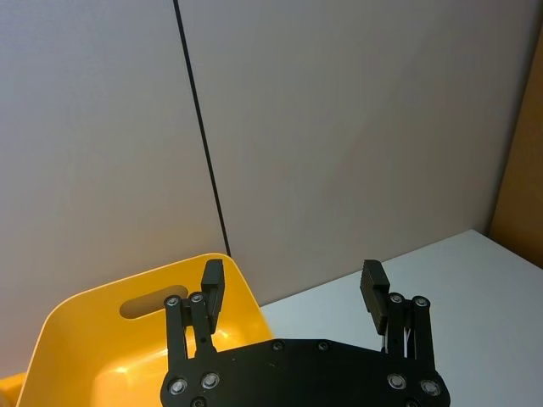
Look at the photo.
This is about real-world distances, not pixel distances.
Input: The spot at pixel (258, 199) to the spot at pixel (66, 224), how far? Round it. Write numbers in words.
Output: Eight inches.
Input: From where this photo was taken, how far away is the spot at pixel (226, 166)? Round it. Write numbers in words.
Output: Fifteen inches.
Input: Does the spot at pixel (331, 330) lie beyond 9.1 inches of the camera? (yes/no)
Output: Yes.
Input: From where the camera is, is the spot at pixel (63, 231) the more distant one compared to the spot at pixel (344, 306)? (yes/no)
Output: No.
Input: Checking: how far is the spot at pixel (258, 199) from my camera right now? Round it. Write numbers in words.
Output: Sixteen inches.
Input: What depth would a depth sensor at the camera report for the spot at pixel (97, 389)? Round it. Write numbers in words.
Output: Fifteen inches.
